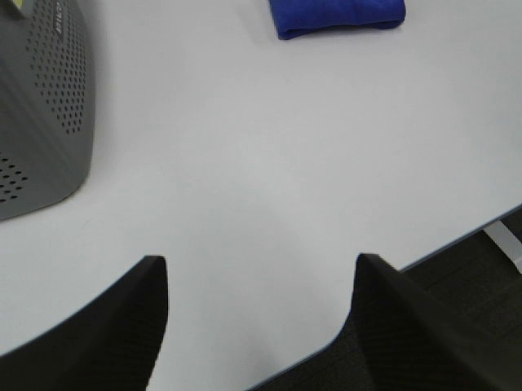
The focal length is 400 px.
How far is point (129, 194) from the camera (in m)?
0.421
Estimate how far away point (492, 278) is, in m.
1.084
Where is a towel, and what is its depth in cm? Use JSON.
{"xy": [338, 16], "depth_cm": 51.4}
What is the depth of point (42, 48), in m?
0.363
